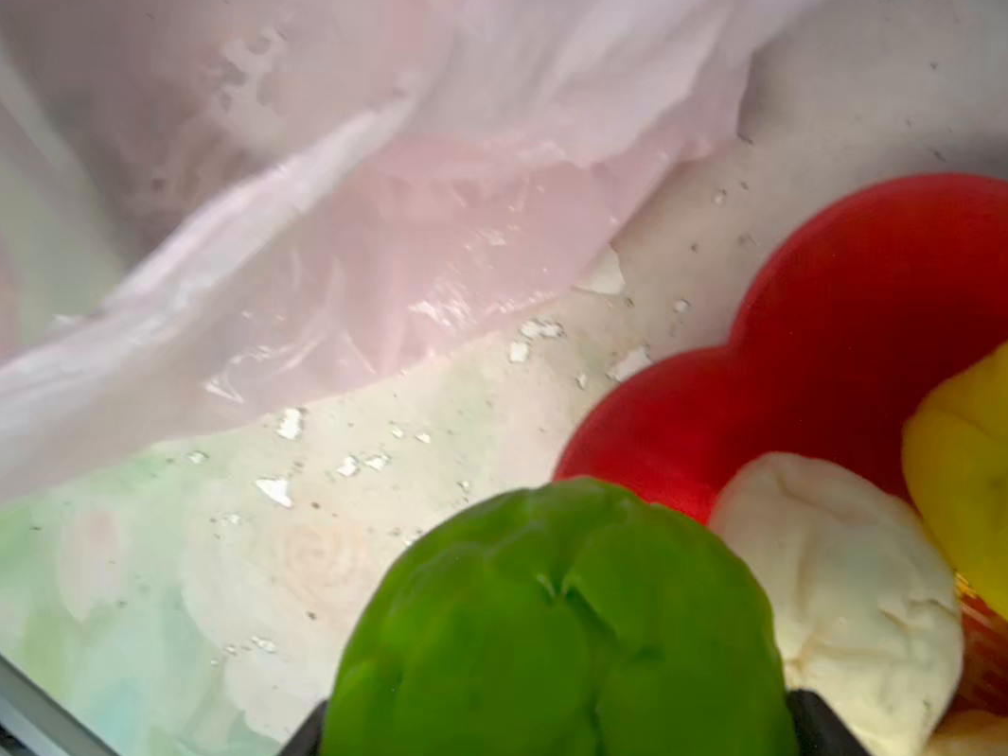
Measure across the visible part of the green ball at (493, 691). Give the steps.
Physical span ≈ 5.6 cm
Endpoints: (334, 691), (783, 691)
Span in pixels = 783 − 334 = 449 px
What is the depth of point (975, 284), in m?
0.167
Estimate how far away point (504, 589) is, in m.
0.077
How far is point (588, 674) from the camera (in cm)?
7.4
